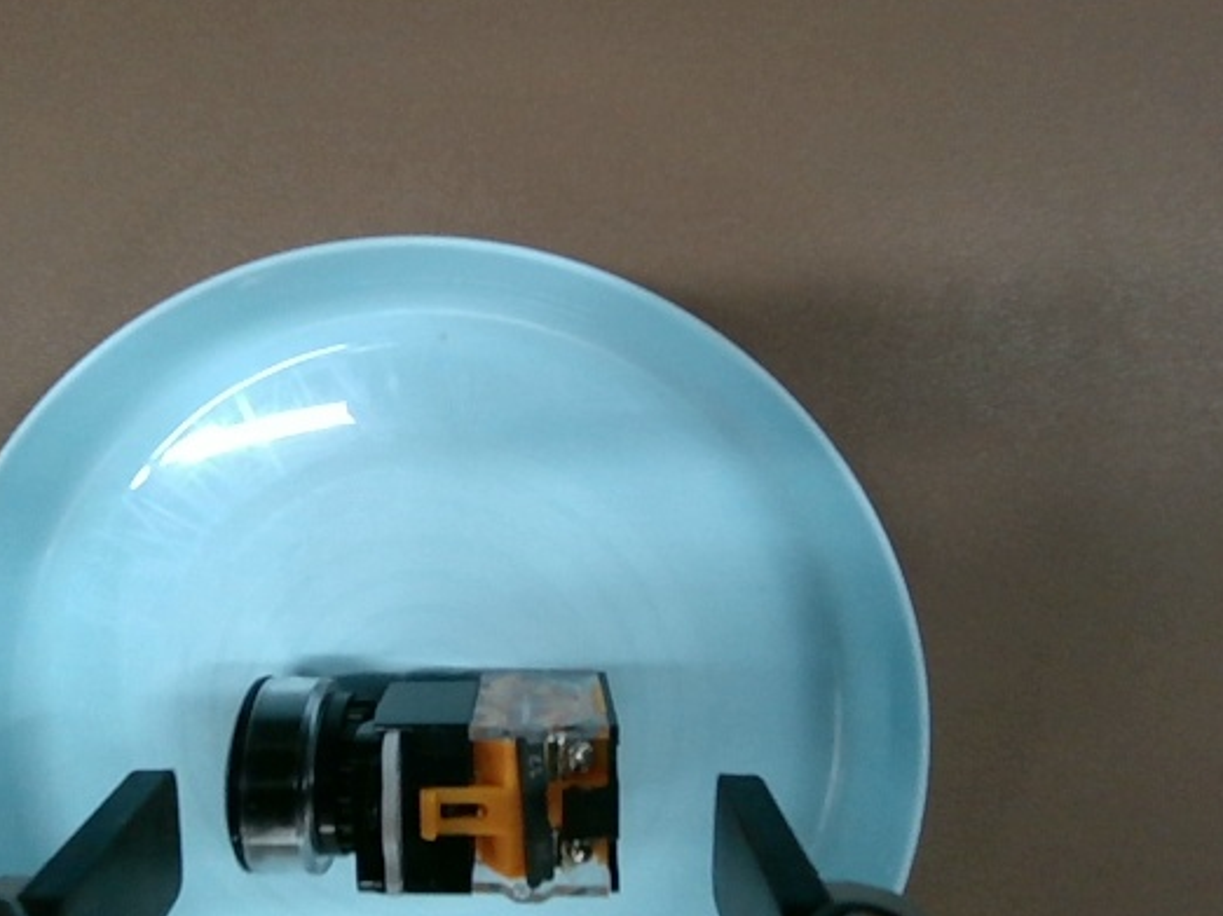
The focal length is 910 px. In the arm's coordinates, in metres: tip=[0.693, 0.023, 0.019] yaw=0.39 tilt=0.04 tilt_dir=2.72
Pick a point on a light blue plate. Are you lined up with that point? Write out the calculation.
Light blue plate: at (399, 453)
Spot straight below the gripper: (447, 824)
Error right in the image ≈ -0.009 m
Error up in the image ≈ 0.067 m
Image right, in the arm's axes = (cos(yaw), sin(yaw)) = (cos(0.39), sin(0.39)) = (0.925, 0.380)
Image up, in the arm's axes = (-sin(yaw), cos(yaw)) = (-0.380, 0.925)
Move = error right · image right + error up · image up = -0.009 · (0.925, 0.380) + 0.067 · (-0.380, 0.925) = (-0.034, 0.059) m
Goal = tip + move = (0.693, 0.023) + (-0.034, 0.059) = (0.659, 0.082) m
Distance to move = √((-0.034)² + 0.059²) = 0.068 m
Lined up (within 0.02 m)? 0.068 ≥ 0.02, so no
